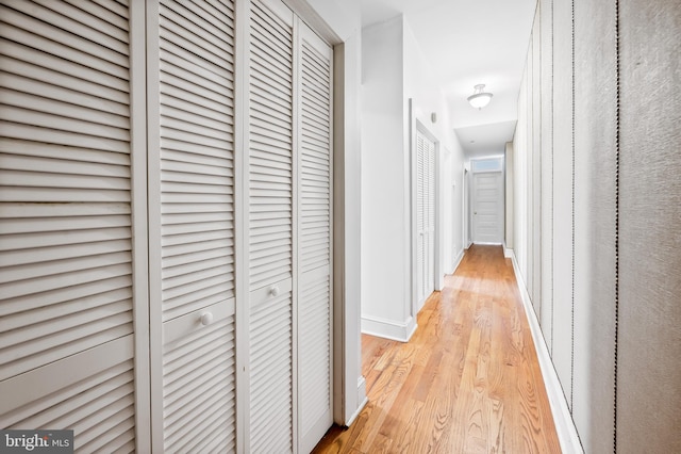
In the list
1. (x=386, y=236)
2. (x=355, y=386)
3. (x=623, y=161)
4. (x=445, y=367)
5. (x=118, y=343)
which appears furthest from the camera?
(x=386, y=236)

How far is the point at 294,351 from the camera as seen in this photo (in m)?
1.28

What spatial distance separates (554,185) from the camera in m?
1.83

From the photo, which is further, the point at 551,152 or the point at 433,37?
the point at 433,37

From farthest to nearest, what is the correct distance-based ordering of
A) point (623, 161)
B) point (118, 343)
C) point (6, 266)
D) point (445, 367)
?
1. point (445, 367)
2. point (623, 161)
3. point (118, 343)
4. point (6, 266)

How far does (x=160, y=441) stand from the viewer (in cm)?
78

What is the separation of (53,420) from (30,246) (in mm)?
343

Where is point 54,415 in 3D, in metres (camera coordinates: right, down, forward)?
(-0.56, 0.37, 0.59)

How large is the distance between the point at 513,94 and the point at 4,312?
563cm

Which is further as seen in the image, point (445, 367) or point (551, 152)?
point (445, 367)

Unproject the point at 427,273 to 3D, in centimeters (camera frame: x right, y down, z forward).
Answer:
(108, 58, 379)

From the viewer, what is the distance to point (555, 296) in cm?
180

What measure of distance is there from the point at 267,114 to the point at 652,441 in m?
1.40

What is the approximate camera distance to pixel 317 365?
1.46 meters

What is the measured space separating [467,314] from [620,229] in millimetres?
2662

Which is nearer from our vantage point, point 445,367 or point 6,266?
point 6,266

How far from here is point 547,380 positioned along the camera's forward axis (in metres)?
1.93

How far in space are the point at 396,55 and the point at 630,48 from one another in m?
2.09

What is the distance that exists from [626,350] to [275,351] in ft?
3.64

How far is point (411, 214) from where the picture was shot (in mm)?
2824

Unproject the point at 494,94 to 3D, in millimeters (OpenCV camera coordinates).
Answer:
(2333, -2010, 4621)

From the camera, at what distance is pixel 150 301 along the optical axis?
0.75m

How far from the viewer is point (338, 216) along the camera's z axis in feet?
5.08
